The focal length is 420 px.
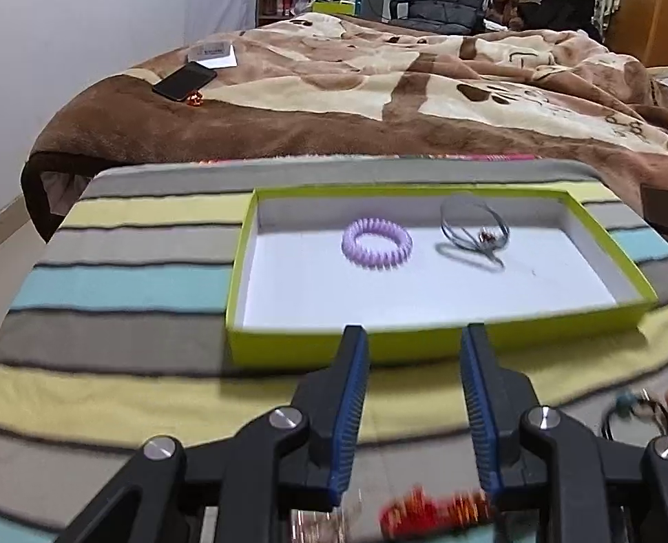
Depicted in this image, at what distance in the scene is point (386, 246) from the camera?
32.5cm

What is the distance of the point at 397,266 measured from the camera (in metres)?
0.306

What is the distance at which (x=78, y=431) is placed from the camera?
0.194 metres

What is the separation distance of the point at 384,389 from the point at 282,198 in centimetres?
17.7

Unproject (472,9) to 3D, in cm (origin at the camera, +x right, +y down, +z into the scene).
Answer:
(76.0, -152.2, 203.2)

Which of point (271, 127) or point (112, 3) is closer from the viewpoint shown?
point (271, 127)

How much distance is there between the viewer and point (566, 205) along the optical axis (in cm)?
33.9

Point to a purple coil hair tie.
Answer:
(377,242)

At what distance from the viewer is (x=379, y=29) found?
1479mm

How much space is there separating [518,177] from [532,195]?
91mm

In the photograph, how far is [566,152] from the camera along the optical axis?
2.053 feet

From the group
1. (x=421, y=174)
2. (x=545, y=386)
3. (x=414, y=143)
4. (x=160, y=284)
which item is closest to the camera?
(x=545, y=386)

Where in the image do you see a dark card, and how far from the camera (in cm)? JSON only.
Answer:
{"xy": [663, 206], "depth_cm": 53.2}

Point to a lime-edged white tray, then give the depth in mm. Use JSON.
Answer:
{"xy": [598, 237], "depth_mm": 298}

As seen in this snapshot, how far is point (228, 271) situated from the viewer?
30.4 cm

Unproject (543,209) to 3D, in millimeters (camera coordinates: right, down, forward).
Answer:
(188, -54, 347)

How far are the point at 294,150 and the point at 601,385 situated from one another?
509mm

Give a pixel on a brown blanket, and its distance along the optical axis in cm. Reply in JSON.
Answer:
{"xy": [453, 99], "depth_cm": 80.6}

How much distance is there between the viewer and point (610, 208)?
0.375m

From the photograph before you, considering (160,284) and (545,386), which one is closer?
(545,386)

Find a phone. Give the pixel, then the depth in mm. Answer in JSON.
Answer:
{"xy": [184, 80], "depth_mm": 795}

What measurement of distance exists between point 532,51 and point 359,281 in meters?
1.288

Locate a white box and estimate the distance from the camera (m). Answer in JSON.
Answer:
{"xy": [213, 56], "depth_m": 0.885}
